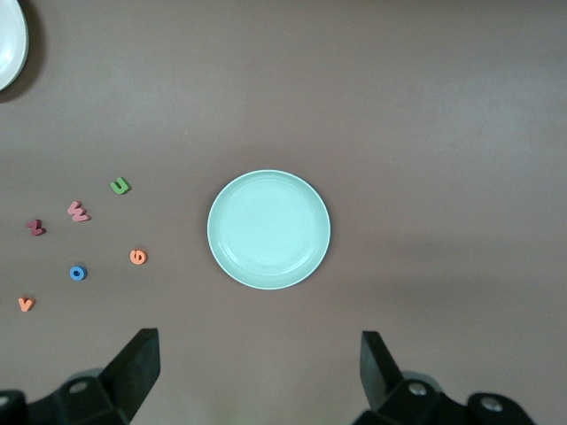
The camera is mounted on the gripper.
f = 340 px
From the lens, the surface at (109, 267) is about 59.4 cm away.
From where the picture was taken, the surface at (102, 132) is about 55.6 cm away.
The estimated depth of the surface at (326, 62) from the camera is 53.2 cm.
Looking through the camera, the surface at (95, 222) is about 58.1 cm away.
